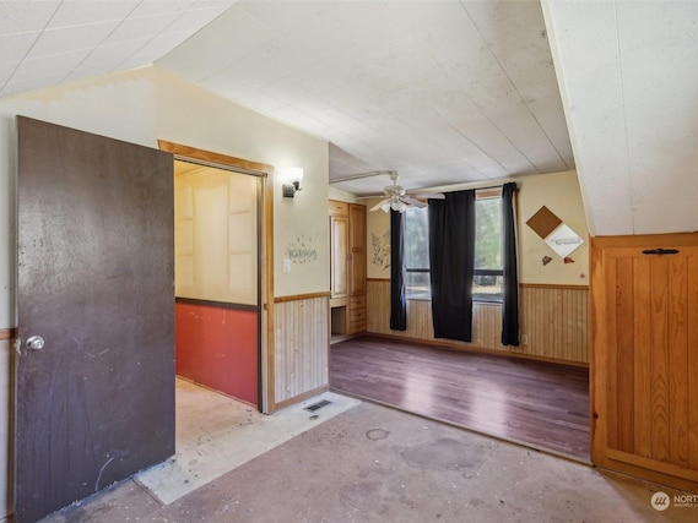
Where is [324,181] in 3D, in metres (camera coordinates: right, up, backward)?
(-0.24, 0.78, -3.64)

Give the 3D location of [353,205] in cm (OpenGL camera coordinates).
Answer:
(9, 96, -637)

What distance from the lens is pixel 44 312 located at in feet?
6.16

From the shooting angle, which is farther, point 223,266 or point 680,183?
point 223,266

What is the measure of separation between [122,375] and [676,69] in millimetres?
3002

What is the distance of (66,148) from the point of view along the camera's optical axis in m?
1.95

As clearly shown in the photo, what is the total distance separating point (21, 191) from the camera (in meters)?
1.80

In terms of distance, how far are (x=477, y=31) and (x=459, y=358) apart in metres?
4.03

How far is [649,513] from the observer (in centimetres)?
191

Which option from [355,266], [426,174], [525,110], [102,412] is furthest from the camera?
[355,266]

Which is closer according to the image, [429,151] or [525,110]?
[525,110]

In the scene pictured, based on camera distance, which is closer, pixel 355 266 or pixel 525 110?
pixel 525 110

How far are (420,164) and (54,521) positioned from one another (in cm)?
423

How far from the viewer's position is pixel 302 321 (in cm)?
346

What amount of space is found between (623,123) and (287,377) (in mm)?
2941

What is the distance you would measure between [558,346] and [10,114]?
5561 mm

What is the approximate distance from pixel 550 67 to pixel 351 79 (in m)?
1.20

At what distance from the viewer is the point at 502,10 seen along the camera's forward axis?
1751mm

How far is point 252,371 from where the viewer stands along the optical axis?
10.8 ft

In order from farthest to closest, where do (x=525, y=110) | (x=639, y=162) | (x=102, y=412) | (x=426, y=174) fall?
(x=426, y=174)
(x=525, y=110)
(x=102, y=412)
(x=639, y=162)

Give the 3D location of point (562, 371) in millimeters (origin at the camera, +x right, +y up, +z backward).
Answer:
(2522, -1304, -4405)

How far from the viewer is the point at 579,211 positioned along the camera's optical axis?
462 centimetres

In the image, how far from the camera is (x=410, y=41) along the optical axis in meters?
2.02
